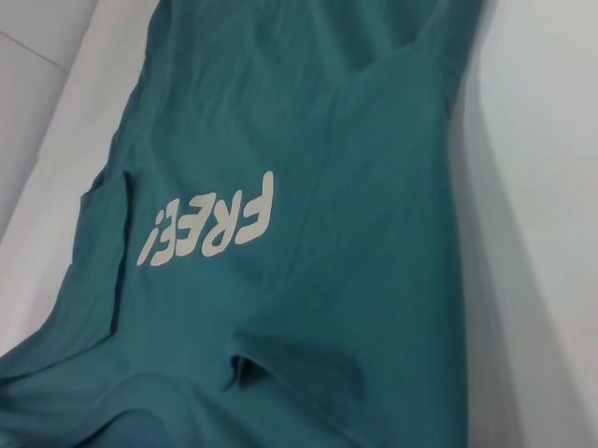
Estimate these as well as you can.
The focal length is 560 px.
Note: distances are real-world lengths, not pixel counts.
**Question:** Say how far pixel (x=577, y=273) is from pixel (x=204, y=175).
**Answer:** 308 mm

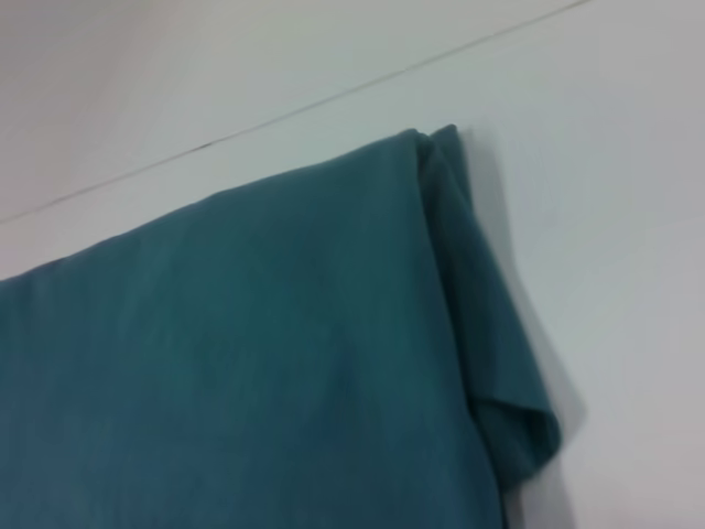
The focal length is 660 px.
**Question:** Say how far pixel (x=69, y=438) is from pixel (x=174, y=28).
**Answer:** 388 mm

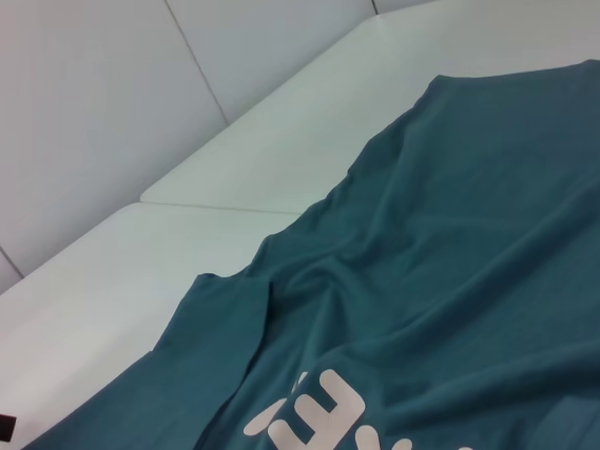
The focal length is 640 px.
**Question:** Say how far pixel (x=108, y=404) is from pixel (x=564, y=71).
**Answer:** 522 mm

